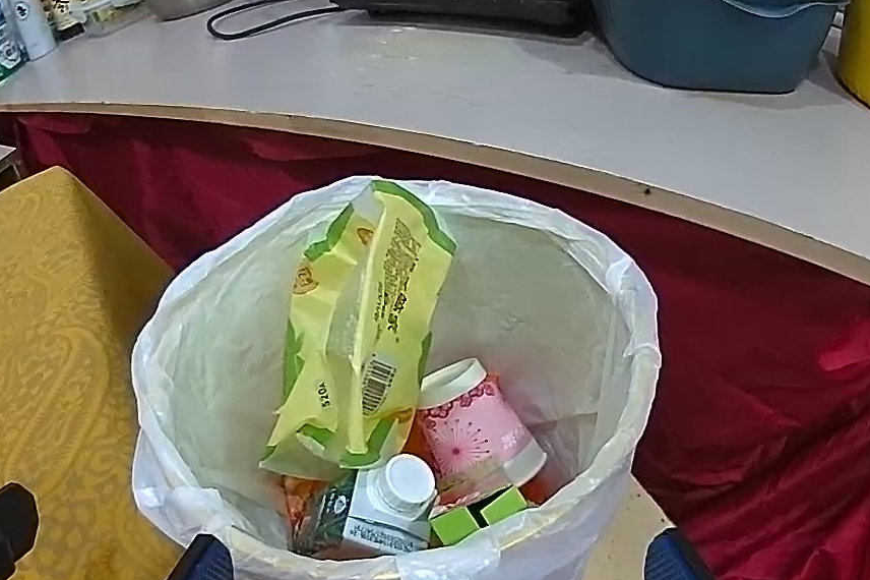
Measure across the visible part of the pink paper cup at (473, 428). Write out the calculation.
Real size ≈ 6.4 cm
Opposite edges: (424, 446), (516, 414)
Size in pixels = √((516 − 424)² + (446 − 414)²) = 97 px
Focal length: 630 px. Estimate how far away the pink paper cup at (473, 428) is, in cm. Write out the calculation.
Distance = focal length × real size / size in pixels = 630 × 6.4 / 97 = 41.6 cm
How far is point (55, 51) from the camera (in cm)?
87.7
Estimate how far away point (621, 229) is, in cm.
38.7
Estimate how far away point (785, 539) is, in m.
0.592
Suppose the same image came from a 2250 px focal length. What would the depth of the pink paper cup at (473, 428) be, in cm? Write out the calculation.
Distance = focal length × real size / size in pixels = 2250 × 6.4 / 97 = 148.5 cm
